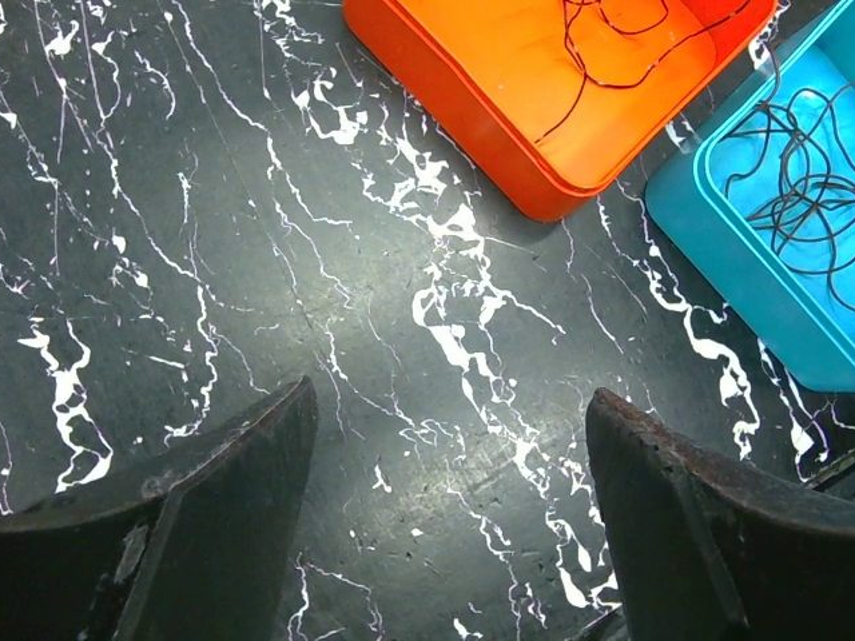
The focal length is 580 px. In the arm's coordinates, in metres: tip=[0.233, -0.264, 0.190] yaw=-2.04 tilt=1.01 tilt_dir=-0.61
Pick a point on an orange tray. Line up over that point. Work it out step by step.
Orange tray: pixel (432, 46)
Going straight down, the gripper lands at: (381, 393)
Offset right in the image ≈ 0.016 m
Offset up in the image ≈ 0.171 m
Image right, in the arm's axes = (cos(yaw), sin(yaw)) = (cos(-2.04), sin(-2.04)) = (-0.452, -0.892)
Image up, in the arm's axes = (-sin(yaw), cos(yaw)) = (0.892, -0.452)
Move = offset right × image right + offset up × image up = 0.016 × (-0.452, -0.892) + 0.171 × (0.892, -0.452) = (0.145, -0.092) m
Target = tip + move = (0.233, -0.264) + (0.145, -0.092) = (0.378, -0.356) m
Distance to move = √(0.145² + (-0.092)²) = 0.172 m
Lined up before moving (within 0.02 m)? 0.172 ≥ 0.02, so no
